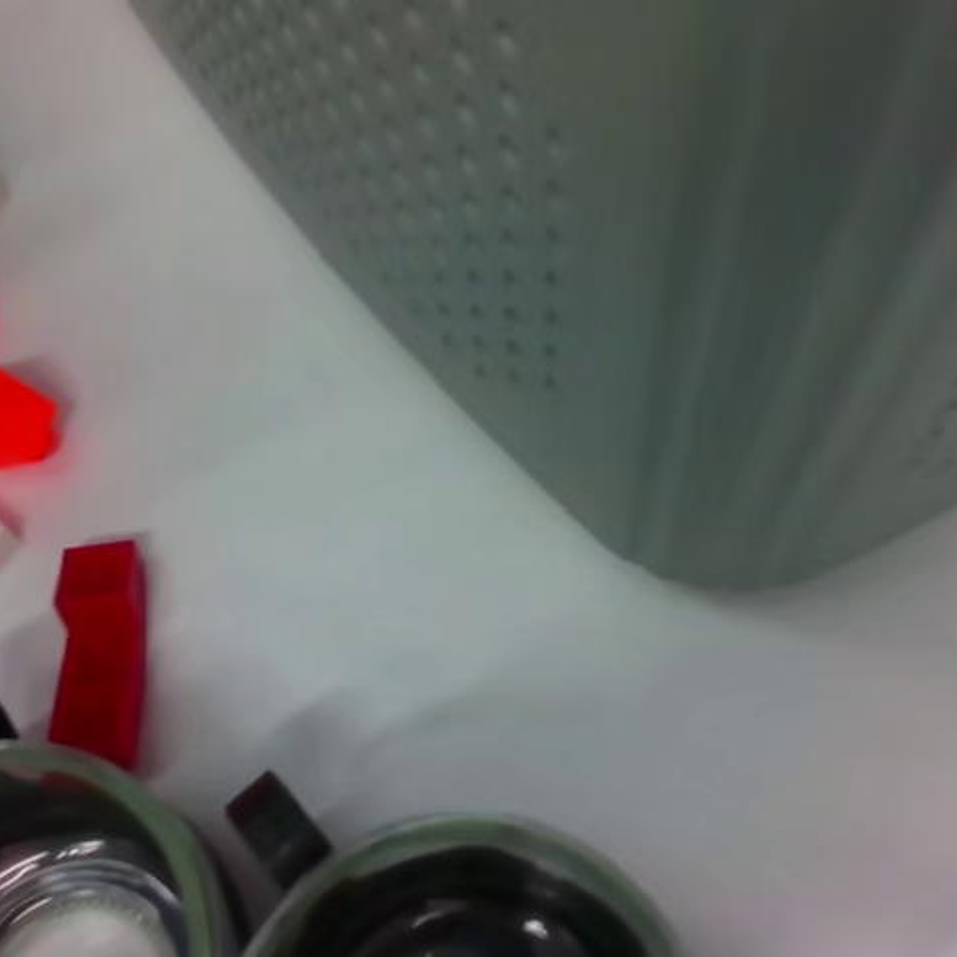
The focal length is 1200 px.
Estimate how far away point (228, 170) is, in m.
0.32
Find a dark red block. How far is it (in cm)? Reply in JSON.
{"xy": [100, 648], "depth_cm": 25.2}
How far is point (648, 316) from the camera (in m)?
0.17
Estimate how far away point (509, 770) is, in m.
0.24
